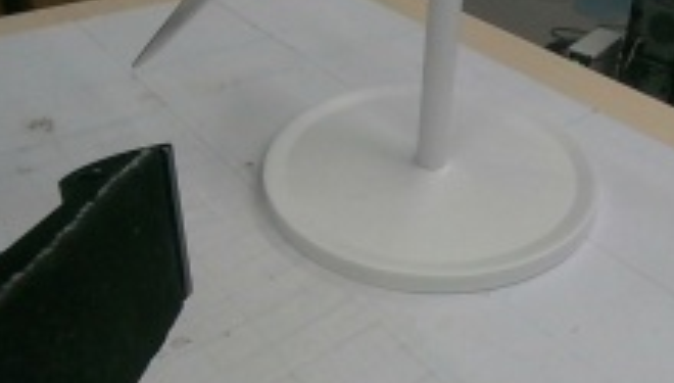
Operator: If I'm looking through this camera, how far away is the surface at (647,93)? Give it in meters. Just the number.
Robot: 1.797
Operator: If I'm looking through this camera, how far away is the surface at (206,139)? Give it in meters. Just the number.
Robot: 0.471
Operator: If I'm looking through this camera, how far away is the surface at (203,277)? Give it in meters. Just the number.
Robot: 0.361
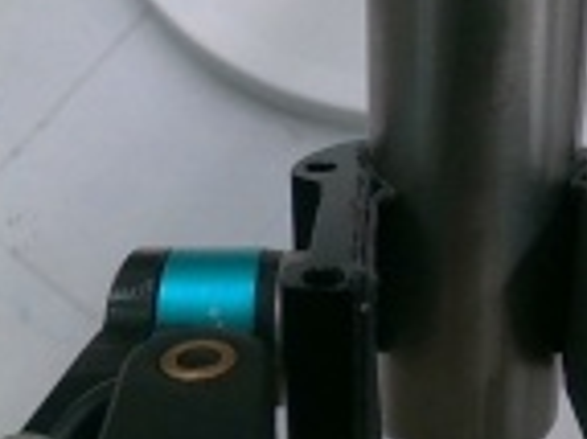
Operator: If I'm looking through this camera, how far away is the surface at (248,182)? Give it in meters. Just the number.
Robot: 0.271
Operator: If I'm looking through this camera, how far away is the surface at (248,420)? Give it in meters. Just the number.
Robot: 0.066
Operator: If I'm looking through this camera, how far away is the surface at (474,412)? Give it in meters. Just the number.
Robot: 0.092
